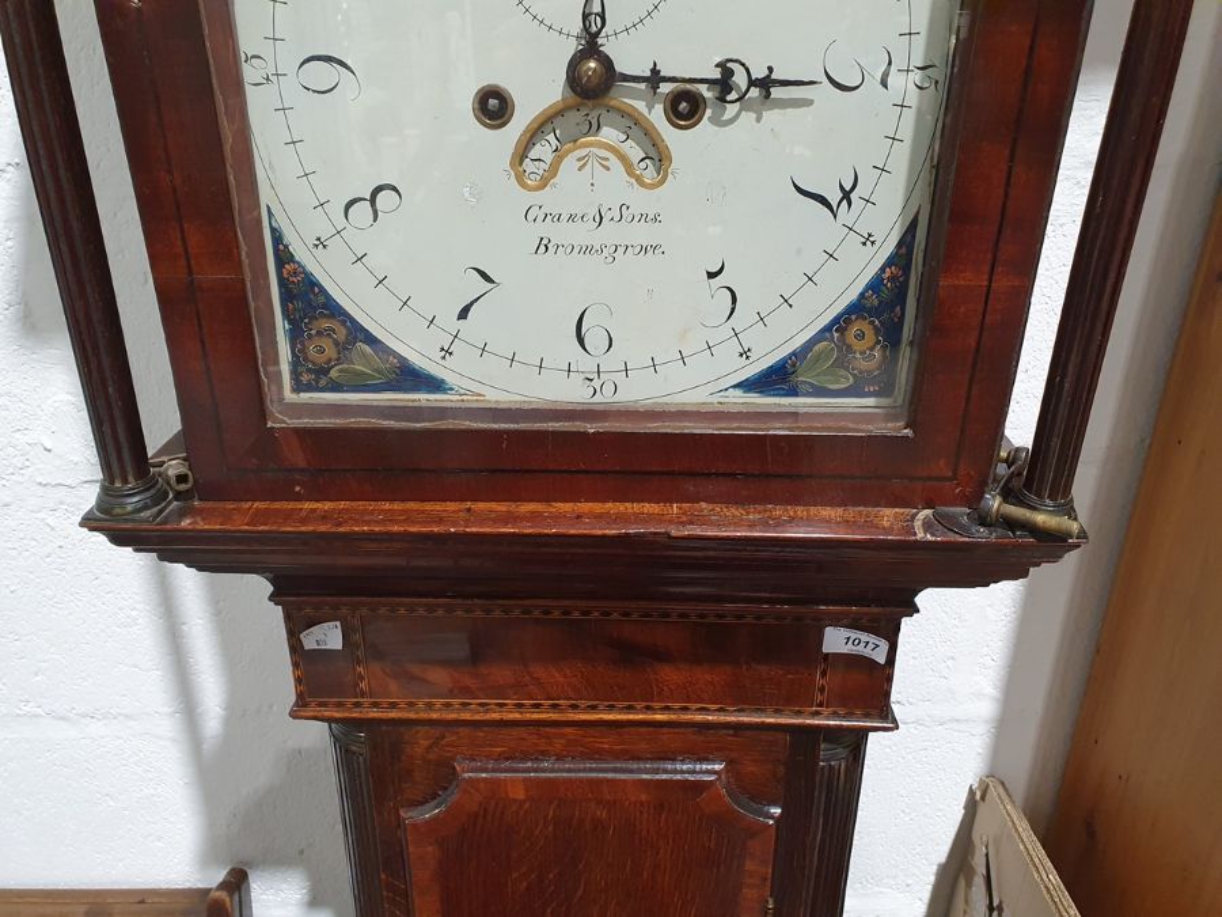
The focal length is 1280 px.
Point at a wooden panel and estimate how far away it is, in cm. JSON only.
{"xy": [587, 659], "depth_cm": 73.5}
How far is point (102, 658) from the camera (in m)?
0.987
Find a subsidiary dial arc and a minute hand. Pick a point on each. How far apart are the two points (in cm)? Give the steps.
Subsidiary dial arc: pixel (592, 137), depth ≈ 61.5 cm
Minute hand: pixel (721, 82), depth ≈ 60.2 cm
Difference across the image ≈ 6.5 cm
Depth difference = 61.5 - 60.2 = 1.3 cm
Straight-line distance = √(difference across the image² + depth difference²) = √(6.5² + 1.3²) = 6.6 cm
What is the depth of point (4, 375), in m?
0.888
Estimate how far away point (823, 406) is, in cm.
65.8
